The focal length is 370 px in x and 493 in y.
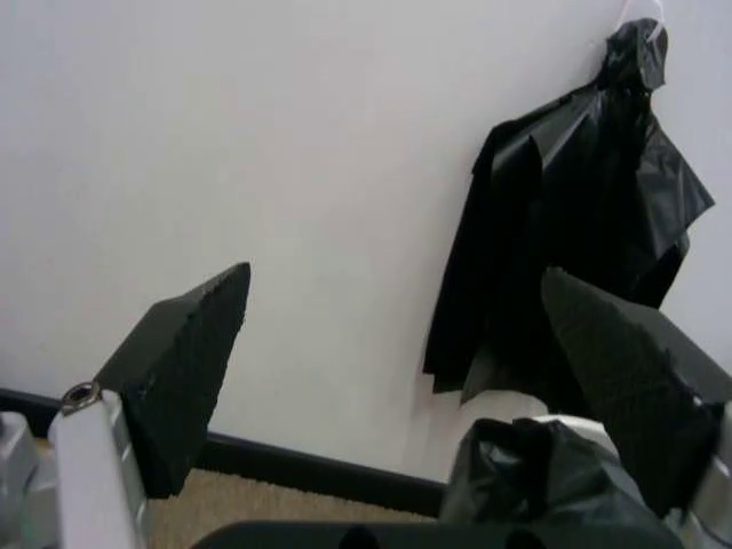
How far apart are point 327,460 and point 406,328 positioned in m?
0.210

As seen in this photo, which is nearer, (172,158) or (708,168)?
(172,158)

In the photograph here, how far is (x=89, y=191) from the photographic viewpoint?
0.433 metres

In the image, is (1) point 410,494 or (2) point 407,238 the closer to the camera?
(2) point 407,238

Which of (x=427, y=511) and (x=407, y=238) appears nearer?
(x=407, y=238)

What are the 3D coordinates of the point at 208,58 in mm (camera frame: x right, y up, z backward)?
(-176, 185, -413)

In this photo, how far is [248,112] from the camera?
17.11 inches

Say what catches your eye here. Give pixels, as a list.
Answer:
- bag (538,480)

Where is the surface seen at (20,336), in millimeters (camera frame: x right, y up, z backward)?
(-441, -55, -469)

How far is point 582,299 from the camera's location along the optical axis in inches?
4.12

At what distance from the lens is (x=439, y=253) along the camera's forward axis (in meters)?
0.521

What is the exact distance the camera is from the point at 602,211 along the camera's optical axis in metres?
0.468

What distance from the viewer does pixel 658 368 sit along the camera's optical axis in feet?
0.265

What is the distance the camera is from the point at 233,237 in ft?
1.553

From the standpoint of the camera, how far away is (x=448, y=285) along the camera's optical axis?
519mm

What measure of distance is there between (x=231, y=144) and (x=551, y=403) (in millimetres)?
516

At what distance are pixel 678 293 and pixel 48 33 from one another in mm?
890

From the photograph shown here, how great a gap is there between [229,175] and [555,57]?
0.423 m
